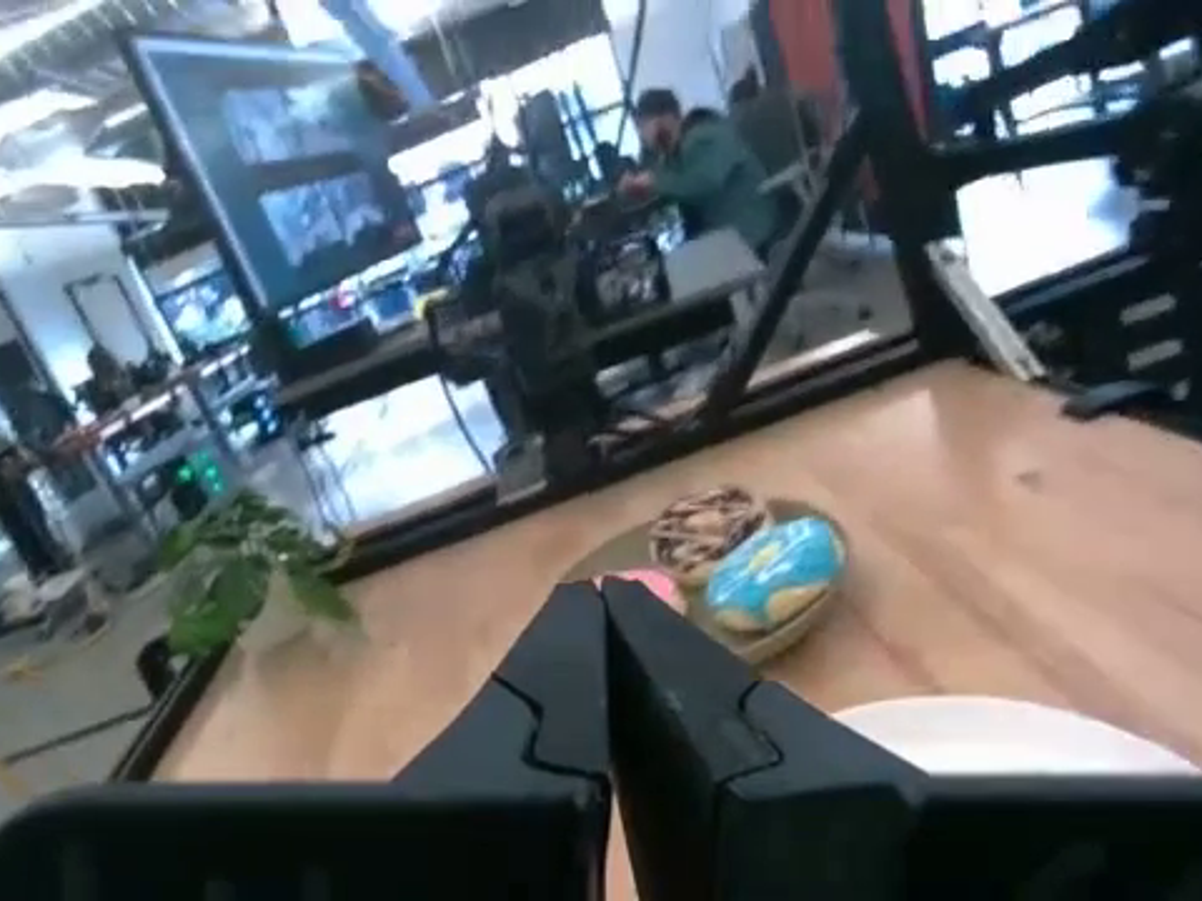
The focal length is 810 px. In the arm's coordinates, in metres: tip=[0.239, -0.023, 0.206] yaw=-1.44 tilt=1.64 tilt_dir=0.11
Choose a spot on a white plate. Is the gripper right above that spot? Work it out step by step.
White plate: pixel (967, 737)
Where the gripper would land: below the picture
Offset right in the picture ≈ 0.111 m
Offset up in the picture ≈ 0.199 m
Picture right, in the arm's axes = (cos(yaw), sin(yaw)) = (cos(-1.44), sin(-1.44)) = (0.130, -0.991)
Picture up, in the arm's axes = (-sin(yaw), cos(yaw)) = (0.991, 0.130)
Move = offset right × picture right + offset up × picture up = 0.111 × (0.130, -0.991) + 0.199 × (0.991, 0.130) = (0.212, -0.084) m
New position = tip + move = (0.239, -0.023) + (0.212, -0.084) = (0.451, -0.107) m
Distance to move = √(0.212² + (-0.084)²) = 0.228 m
Lined up (within 0.02 m)? 0.228 ≥ 0.02, so no
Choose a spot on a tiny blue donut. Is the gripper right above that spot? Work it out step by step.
Tiny blue donut: pixel (772, 576)
Where the gripper would land: below the picture
Offset right in the picture ≈ 0.073 m
Offset up in the picture ≈ 0.325 m
Picture right, in the arm's axes = (cos(yaw), sin(yaw)) = (cos(-1.44), sin(-1.44)) = (0.130, -0.991)
Picture up, in the arm's axes = (-sin(yaw), cos(yaw)) = (0.991, 0.130)
Move = offset right × picture right + offset up × picture up = 0.073 × (0.130, -0.991) + 0.325 × (0.991, 0.130) = (0.332, -0.030) m
New position = tip + move = (0.239, -0.023) + (0.332, -0.030) = (0.571, -0.053) m
Distance to move = √(0.332² + (-0.030)²) = 0.333 m
Lined up (within 0.02 m)? 0.333 ≥ 0.02, so no
